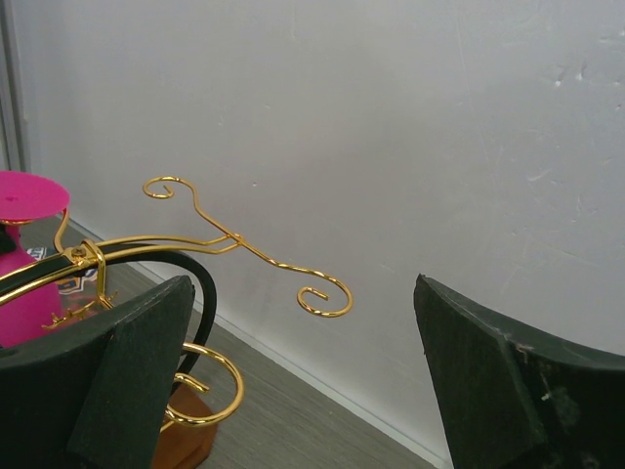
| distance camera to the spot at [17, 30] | 23.3 inches |
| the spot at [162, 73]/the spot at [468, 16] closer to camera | the spot at [468, 16] |
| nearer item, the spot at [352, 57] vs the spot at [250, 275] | the spot at [352, 57] |
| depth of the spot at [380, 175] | 16.5 inches |
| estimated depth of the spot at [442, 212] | 15.8 inches |
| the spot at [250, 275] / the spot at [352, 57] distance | 12.7 inches |
